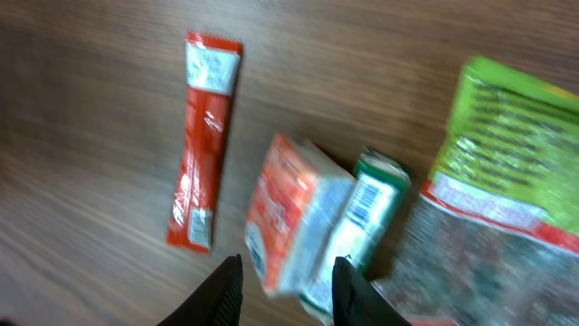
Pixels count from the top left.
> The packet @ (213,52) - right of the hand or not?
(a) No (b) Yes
(a)
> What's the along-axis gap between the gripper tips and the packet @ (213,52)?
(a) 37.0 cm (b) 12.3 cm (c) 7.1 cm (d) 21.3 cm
(b)
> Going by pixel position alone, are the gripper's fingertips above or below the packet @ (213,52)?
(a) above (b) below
(b)
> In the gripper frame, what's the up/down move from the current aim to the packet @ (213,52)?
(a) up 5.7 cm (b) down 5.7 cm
(a)
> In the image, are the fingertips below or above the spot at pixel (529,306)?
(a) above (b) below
(a)
